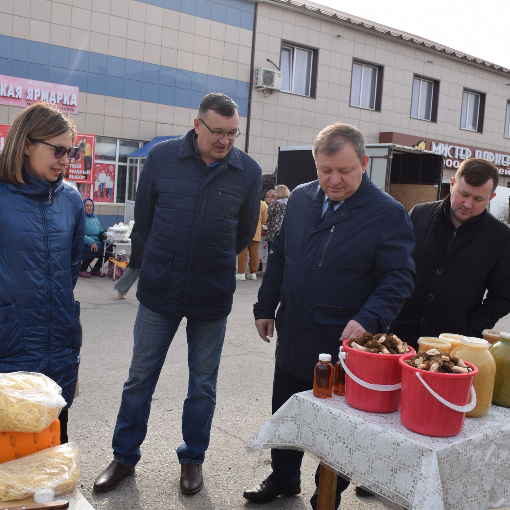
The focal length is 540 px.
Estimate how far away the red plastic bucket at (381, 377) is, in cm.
210.4
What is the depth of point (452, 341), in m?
2.422
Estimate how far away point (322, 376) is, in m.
2.242
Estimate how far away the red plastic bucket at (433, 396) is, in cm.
190.3
